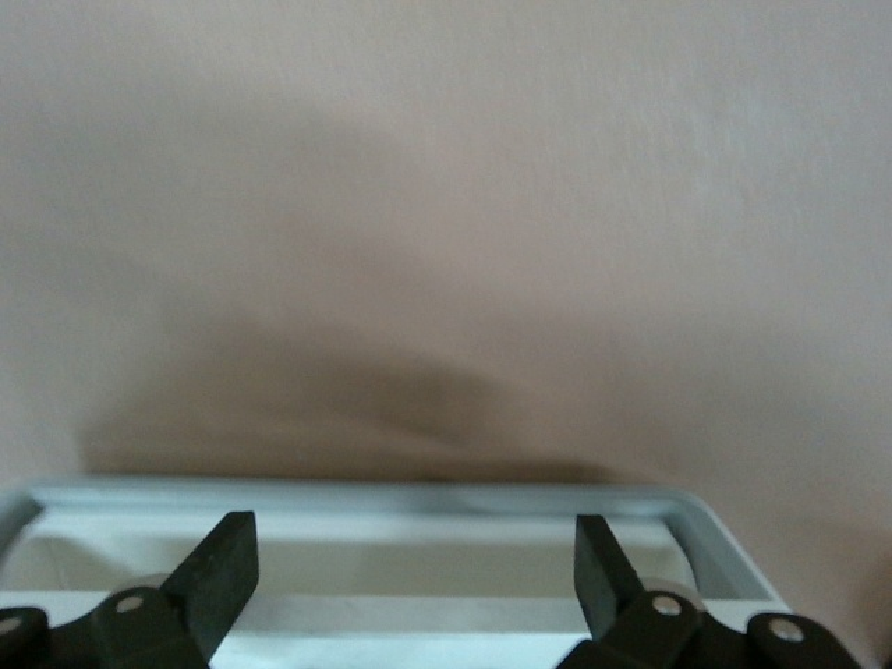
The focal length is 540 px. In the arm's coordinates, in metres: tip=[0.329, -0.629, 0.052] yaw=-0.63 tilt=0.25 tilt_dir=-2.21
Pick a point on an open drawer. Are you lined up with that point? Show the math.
Open drawer: pixel (420, 503)
Spot straight below the gripper: (424, 444)
Gap right in the picture ~ -0.002 m
Gap up in the picture ~ -0.018 m
Picture right, in the arm's axes = (cos(yaw), sin(yaw)) = (cos(-0.63), sin(-0.63)) = (0.808, -0.589)
Picture up, in the arm's axes = (-sin(yaw), cos(yaw)) = (0.589, 0.808)
Move = gap right * picture right + gap up * picture up = -0.002 * (0.808, -0.589) + (-0.018) * (0.589, 0.808) = (-0.012, -0.013) m
Target = tip + move = (0.329, -0.629) + (-0.012, -0.013) = (0.317, -0.642) m
Length of the move = sqrt((-0.012)**2 + (-0.013)**2) = 0.018 m
Lined up (within 0.02 m)? 0.018 < 0.02, so yes
